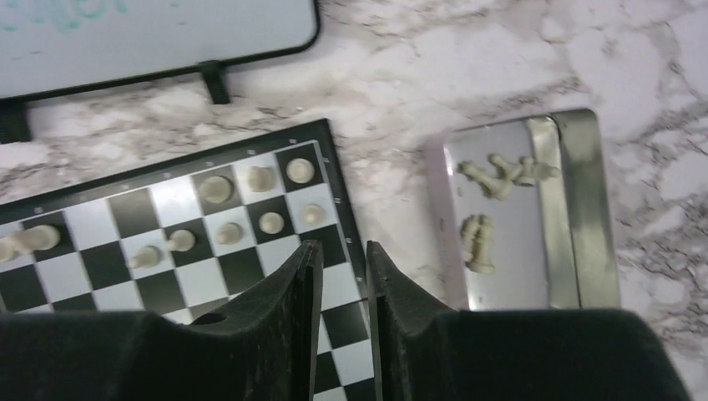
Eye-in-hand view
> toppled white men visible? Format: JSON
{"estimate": true}
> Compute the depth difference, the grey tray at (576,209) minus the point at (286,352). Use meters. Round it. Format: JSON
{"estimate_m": 0.22}
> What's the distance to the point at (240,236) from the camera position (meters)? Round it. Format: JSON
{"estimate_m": 0.27}
